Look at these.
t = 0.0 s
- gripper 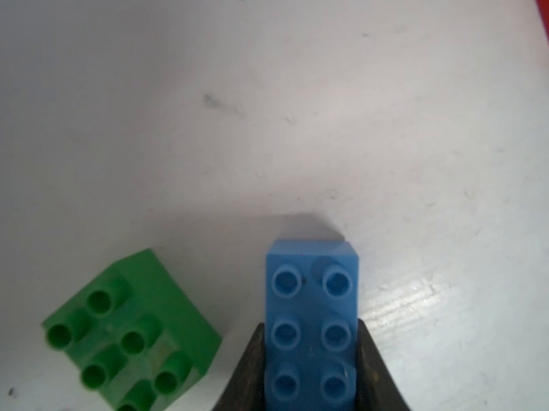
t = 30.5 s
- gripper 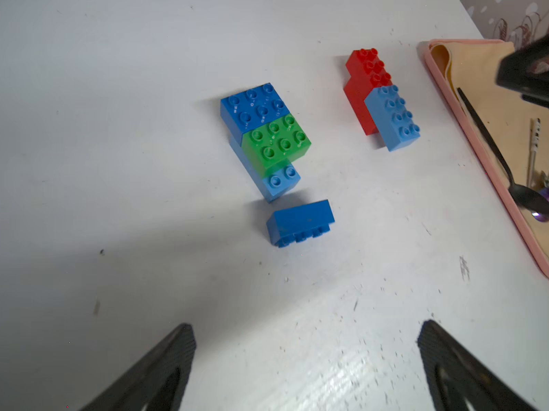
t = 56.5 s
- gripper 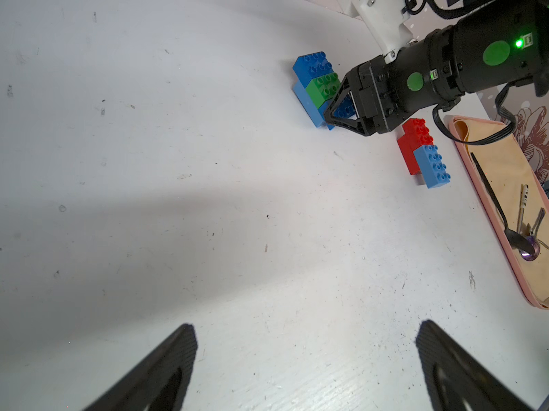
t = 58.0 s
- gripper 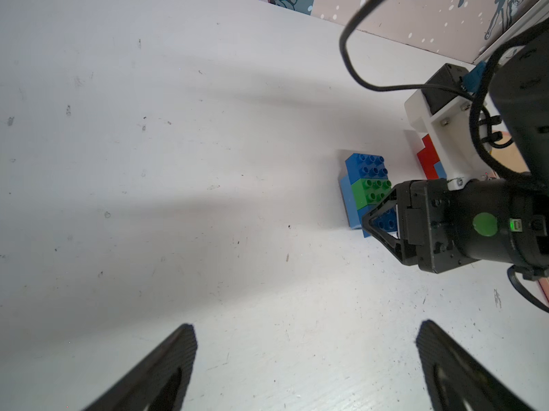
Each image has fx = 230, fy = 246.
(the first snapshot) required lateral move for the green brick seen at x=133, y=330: left
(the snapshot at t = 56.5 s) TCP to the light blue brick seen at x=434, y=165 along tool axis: 28 cm
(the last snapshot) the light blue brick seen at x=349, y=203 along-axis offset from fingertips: 20 cm
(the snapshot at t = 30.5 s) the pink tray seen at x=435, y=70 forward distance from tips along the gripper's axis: 33 cm
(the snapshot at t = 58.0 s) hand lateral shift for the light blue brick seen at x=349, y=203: right 6 cm
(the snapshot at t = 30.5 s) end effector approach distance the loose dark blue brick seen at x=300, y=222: 9 cm
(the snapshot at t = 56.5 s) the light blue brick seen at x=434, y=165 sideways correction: right 20 cm
